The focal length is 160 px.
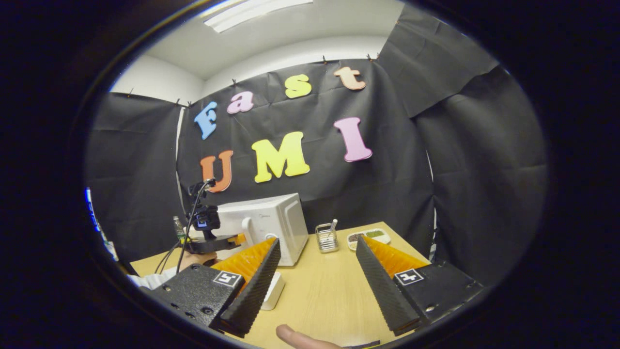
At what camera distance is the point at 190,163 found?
0.944 metres

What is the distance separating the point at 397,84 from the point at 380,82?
130mm

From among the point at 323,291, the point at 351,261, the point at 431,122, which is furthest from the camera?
the point at 431,122

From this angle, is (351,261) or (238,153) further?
(238,153)

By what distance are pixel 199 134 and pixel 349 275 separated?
4.543ft

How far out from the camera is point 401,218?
0.755 metres

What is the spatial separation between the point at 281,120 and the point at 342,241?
2.822ft

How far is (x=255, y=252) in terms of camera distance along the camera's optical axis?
11.3 cm

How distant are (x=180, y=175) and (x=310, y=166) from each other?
106.5 cm

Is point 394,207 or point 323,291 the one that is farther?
point 394,207

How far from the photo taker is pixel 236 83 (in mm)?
997

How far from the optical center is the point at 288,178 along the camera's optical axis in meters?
0.888

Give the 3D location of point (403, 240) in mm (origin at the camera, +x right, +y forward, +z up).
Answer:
(330, 447, -258)

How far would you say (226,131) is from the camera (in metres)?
0.967

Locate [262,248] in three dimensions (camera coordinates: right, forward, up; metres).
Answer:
(-0.045, 0.123, -0.073)

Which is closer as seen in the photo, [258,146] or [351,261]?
[351,261]

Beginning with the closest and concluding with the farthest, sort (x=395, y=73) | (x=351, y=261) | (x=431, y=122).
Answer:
(x=351, y=261), (x=431, y=122), (x=395, y=73)

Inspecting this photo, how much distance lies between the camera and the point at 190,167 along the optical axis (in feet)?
3.087

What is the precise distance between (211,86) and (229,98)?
752 millimetres

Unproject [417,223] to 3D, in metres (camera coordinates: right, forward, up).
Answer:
(0.626, 0.729, -0.307)

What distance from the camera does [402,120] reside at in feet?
2.545

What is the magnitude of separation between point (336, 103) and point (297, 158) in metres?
0.468

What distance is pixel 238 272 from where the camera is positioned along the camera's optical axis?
0.260ft
